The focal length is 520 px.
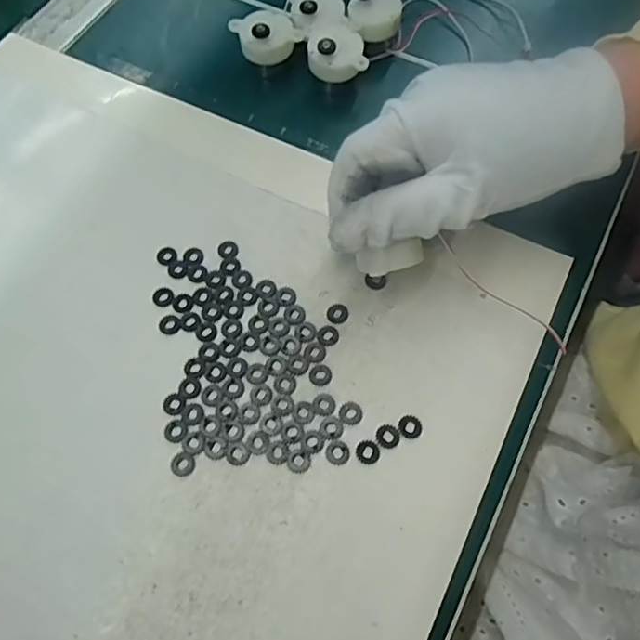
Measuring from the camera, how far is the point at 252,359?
253 millimetres

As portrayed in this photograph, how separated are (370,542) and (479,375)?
92mm

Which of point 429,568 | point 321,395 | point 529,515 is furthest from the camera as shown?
point 529,515

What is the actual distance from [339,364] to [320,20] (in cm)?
20.9

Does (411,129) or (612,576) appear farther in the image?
(612,576)

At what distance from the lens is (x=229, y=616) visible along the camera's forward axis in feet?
0.684

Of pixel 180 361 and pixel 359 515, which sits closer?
pixel 359 515

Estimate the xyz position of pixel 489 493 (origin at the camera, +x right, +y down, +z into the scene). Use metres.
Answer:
(0.074, 0.076, 0.229)

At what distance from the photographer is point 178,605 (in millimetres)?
211

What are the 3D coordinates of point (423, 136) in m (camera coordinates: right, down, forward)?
(0.042, -0.076, 0.217)

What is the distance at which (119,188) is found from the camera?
0.965ft

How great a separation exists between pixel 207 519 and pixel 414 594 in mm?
91

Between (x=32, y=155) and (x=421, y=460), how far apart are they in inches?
10.82

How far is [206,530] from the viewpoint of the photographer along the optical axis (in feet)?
0.731

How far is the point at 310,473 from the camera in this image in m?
0.230

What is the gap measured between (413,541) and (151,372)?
0.464 feet

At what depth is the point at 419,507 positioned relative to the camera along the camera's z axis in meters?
0.225

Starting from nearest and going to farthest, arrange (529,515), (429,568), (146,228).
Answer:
(429,568) → (146,228) → (529,515)

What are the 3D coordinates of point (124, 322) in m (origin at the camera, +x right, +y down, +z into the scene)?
(-0.098, 0.001, 0.261)

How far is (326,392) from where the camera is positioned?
245 mm

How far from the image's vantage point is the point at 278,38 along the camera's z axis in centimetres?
30.9

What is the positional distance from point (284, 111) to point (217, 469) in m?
0.215

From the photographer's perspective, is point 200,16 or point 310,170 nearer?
point 310,170
